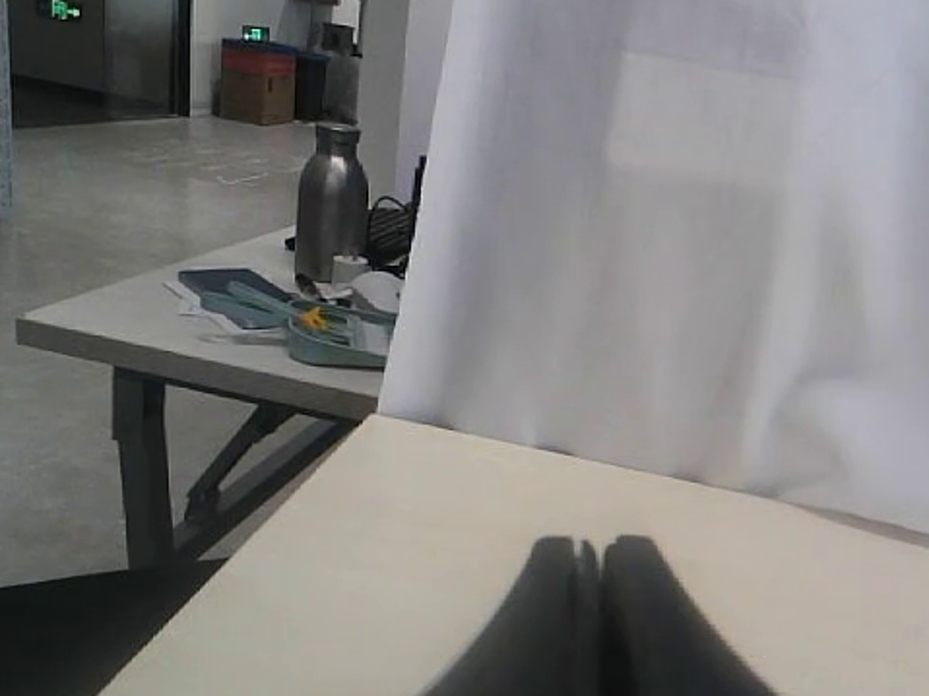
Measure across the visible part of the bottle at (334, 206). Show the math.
Actual size ≈ 8.4 cm
Endpoints: (297, 204), (369, 209)
Size in the image = √((369 - 297)² + (209 - 204)²) = 72 px
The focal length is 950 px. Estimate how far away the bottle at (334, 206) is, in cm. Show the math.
Depth = focal length × actual size / size in the image = 950 × 8.4 / 72 = 110.8 cm
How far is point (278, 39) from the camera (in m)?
4.957
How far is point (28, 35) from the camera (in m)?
4.572
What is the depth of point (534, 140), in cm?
69.7
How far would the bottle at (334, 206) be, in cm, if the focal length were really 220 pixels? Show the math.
Depth = focal length × actual size / size in the image = 220 × 8.4 / 72 = 25.7 cm
